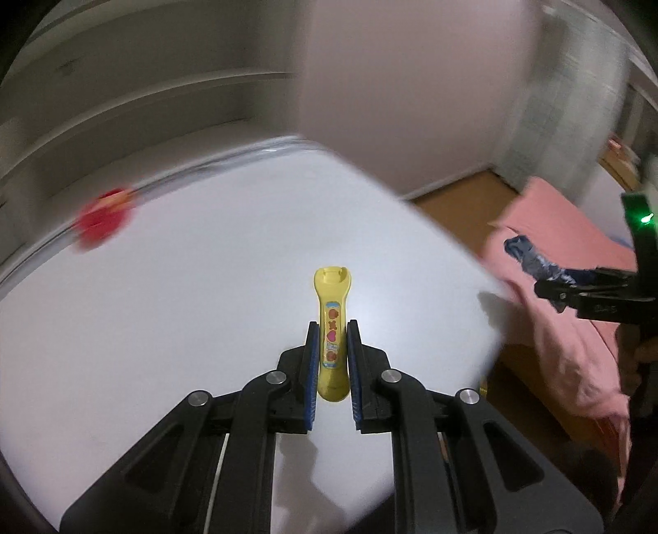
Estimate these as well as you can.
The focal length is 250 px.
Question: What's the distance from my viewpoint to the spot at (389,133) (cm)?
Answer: 85.7 cm.

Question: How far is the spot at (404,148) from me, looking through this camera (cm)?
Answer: 98.8 cm.

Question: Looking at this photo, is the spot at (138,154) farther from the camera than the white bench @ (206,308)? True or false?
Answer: True.

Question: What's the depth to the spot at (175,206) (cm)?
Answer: 25.2 cm.

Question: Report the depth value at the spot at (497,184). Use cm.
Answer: 213.0 cm.

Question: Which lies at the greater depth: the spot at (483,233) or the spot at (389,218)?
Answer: The spot at (483,233).

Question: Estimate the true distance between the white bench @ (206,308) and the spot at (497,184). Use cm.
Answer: 283.4 cm.

